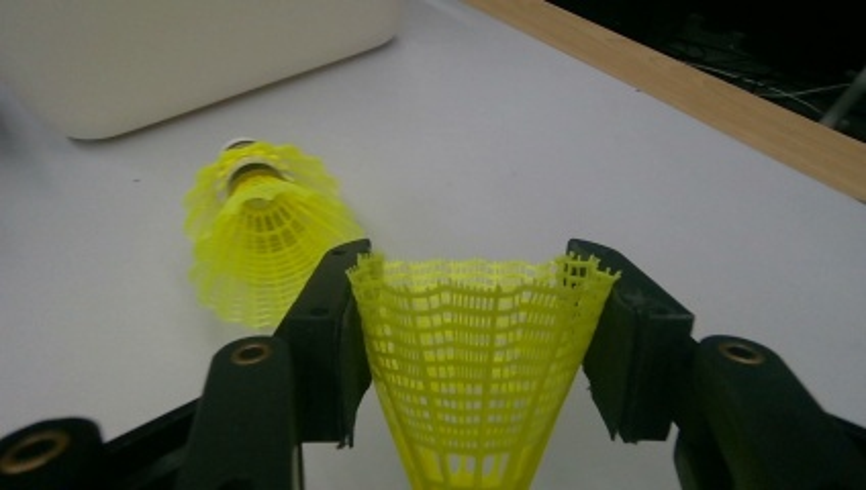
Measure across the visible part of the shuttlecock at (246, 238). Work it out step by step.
True size ≈ 7.2 cm
Endpoints: (196, 290), (321, 162)
Size in pixels = √((321 − 196)² + (290 − 162)²) = 179 px
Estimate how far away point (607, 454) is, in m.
0.16
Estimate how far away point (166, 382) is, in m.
0.17
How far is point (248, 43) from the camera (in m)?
0.27
